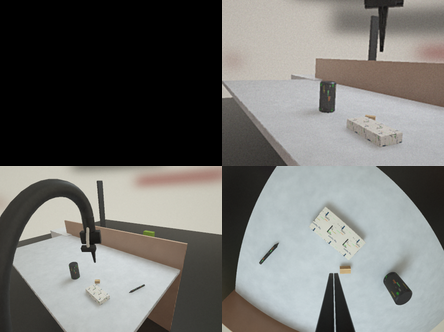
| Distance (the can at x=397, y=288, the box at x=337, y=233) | 26 cm |
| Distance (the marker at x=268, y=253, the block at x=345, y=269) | 27 cm |
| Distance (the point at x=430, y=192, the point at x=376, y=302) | 143 cm |
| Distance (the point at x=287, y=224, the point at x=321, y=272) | 20 cm |
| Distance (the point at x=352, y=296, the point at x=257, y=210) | 49 cm |
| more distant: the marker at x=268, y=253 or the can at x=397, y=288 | The marker |
